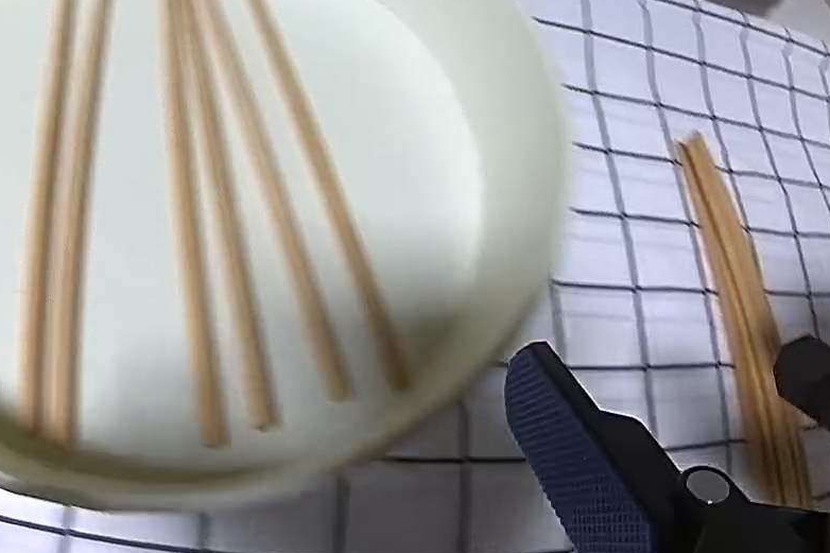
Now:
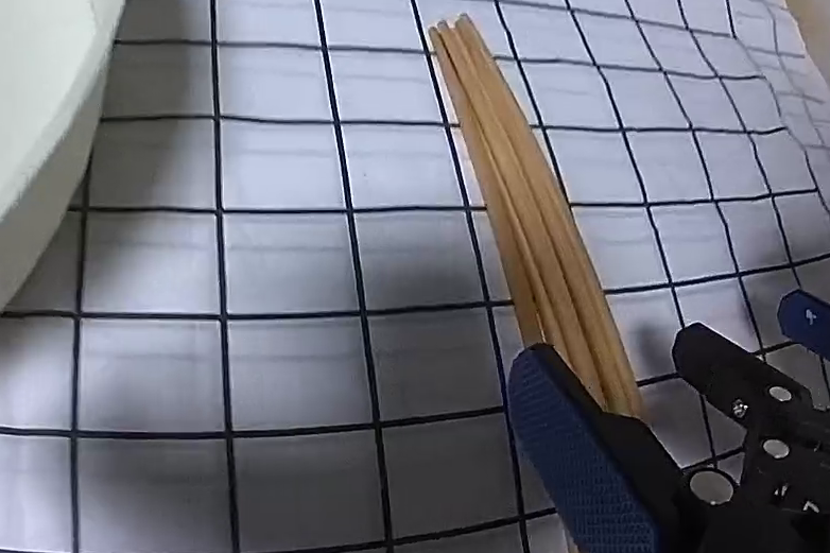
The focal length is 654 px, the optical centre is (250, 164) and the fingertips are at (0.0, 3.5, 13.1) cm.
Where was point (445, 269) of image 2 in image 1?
[692, 338]
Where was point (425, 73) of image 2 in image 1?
[672, 179]
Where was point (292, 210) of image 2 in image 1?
[597, 285]
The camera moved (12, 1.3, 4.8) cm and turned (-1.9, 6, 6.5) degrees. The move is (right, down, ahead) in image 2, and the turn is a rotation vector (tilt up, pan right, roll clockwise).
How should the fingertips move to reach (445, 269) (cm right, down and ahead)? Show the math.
Same point in image 1: (692, 338)
Lens distortion: too large to triangulate
Estimated depth ≈ 22.6 cm
Right of the camera ≈ 7.1 cm
Down from the camera ≈ 3.8 cm
Offset = (right, down, depth) - fingertips = (7.1, 3.8, 22.6) - (0.0, 3.5, 13.1) = (7.1, 0.3, 9.5) cm
Between the fingers? no
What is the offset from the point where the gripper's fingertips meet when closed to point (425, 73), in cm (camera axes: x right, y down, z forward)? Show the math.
Same point in image 1: (672, 179)
Lens distortion: too large to triangulate
Estimated depth ≈ 27.4 cm
Right of the camera ≈ 7.6 cm
Down from the camera ≈ -3.9 cm
Offset = (right, down, depth) - fingertips = (7.6, -3.9, 27.4) - (0.0, 3.5, 13.1) = (7.6, -7.4, 14.3) cm
Between the fingers? no
